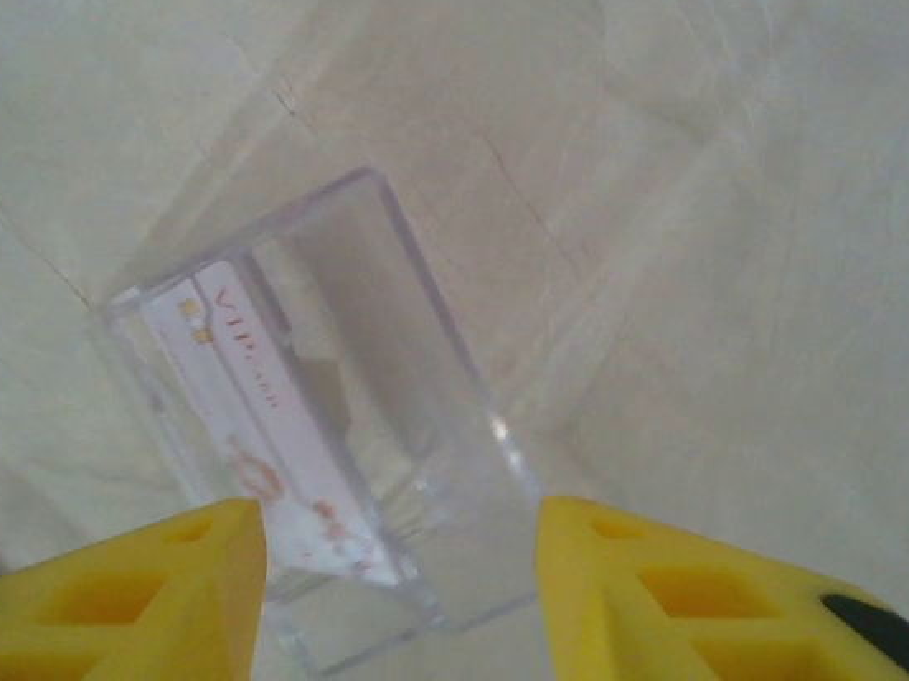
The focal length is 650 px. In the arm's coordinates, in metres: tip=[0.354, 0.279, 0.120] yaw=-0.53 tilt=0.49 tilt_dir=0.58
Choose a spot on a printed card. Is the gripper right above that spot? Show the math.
Printed card: pixel (282, 434)
Where the gripper would land: (318, 397)
Offset right in the image: about -0.010 m
Offset up in the image: about -0.011 m
Image right, in the arm's axes = (cos(yaw), sin(yaw)) = (cos(-0.53), sin(-0.53)) = (0.863, -0.506)
Image up, in the arm's axes = (-sin(yaw), cos(yaw)) = (0.506, 0.863)
Move = offset right * image right + offset up * image up = -0.010 * (0.863, -0.506) + (-0.011) * (0.506, 0.863) = (-0.014, -0.004) m
Goal = tip + move = (0.354, 0.279) + (-0.014, -0.004) = (0.340, 0.275) m
Length of the move = sqrt((-0.014)^2 + (-0.004)^2) = 0.015 m
Lined up (within 0.02 m)? 0.015 < 0.02, so yes
